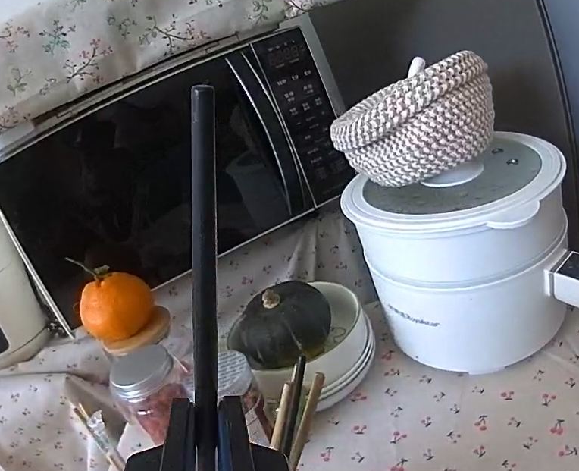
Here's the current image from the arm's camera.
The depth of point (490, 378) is 42 cm.
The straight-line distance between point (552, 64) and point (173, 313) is 59 cm.
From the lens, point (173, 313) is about 63 cm away.
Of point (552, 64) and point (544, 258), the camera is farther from point (552, 64).
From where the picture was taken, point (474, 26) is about 53 cm away.
